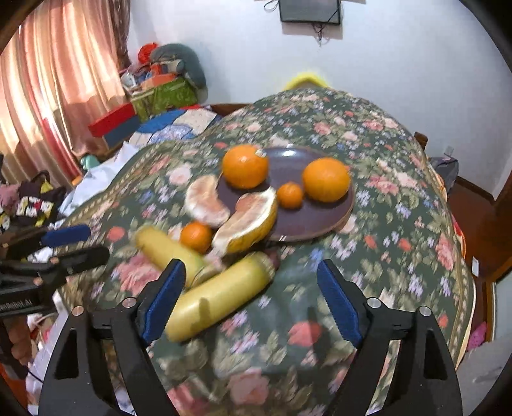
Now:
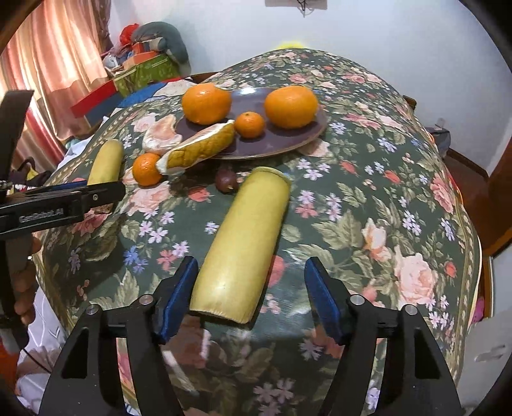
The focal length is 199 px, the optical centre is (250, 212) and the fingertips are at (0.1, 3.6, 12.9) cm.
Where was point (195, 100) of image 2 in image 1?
[236, 167]
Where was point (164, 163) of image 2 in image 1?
[223, 247]
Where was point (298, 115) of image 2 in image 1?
[332, 192]
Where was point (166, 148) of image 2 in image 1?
[215, 222]
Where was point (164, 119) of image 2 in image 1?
[204, 181]
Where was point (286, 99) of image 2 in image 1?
[323, 176]
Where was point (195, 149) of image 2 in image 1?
[251, 238]
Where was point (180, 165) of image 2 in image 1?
[238, 251]
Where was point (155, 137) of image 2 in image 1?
[199, 204]
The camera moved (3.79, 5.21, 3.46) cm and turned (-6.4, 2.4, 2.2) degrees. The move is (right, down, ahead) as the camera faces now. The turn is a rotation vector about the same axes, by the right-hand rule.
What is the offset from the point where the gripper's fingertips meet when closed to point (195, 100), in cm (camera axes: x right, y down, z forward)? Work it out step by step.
In image 1: (236, 167)
Lens distortion: too large to triangulate
Estimated depth: about 21.0 cm
Right of the camera: about -6.8 cm
Down from the camera: about -13.9 cm
From the fingertips = (right, down, depth) - fingertips = (-6.8, -13.9, 21.0) - (0.1, 3.6, 12.9) = (-6.9, -17.5, 8.1) cm
Between the fingers? no
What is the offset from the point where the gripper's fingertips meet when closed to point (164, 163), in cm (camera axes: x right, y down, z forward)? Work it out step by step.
In image 1: (223, 247)
Lens distortion: too large to triangulate
Estimated depth: about 14.5 cm
Right of the camera: about -6.9 cm
Down from the camera: about -3.9 cm
From the fingertips = (right, down, depth) - fingertips = (-6.9, -3.9, 14.5) - (0.1, 3.6, 12.9) = (-7.0, -7.5, 1.6) cm
Between the fingers? no
